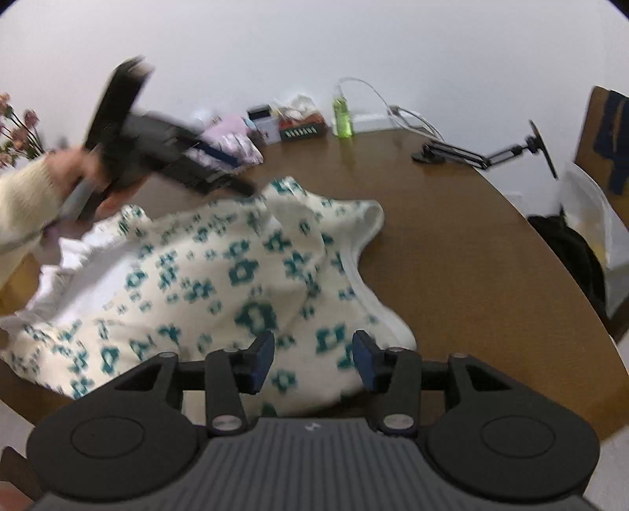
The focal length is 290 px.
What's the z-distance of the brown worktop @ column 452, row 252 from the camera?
26.0 centimetres

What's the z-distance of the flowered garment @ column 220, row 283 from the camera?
25.7 centimetres

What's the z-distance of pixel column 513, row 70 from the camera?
52.9 centimetres

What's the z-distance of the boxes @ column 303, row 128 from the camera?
64.4 centimetres

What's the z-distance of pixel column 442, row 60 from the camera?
55.8 centimetres

